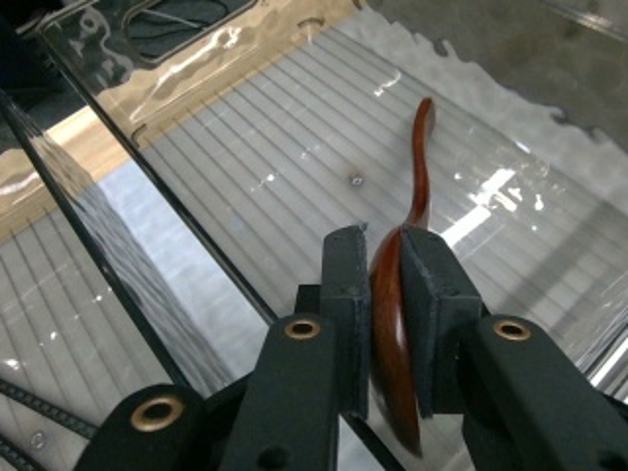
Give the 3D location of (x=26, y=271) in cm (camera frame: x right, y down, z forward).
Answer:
(-14.9, 1.9, 23.2)

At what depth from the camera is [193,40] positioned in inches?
9.94

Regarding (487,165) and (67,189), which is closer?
(67,189)

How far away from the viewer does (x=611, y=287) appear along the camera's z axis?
0.563 feet

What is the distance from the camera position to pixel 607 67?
16.9 centimetres

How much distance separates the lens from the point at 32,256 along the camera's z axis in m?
0.236

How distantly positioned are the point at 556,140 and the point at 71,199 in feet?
0.705

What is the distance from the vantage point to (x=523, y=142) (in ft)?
0.693

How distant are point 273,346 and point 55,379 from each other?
17.8 centimetres

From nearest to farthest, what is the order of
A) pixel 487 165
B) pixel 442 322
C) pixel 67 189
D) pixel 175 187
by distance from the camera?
1. pixel 442 322
2. pixel 67 189
3. pixel 487 165
4. pixel 175 187

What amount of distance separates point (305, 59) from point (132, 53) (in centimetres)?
9.9

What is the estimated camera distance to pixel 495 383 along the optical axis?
0.191 feet

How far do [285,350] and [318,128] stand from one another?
19.2cm

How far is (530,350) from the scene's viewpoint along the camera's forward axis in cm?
6.2

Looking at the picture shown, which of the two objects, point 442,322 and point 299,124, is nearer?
point 442,322

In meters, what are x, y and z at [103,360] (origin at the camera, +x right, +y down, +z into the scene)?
(-0.095, 0.057, 0.200)

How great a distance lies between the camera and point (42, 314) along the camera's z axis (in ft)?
0.713
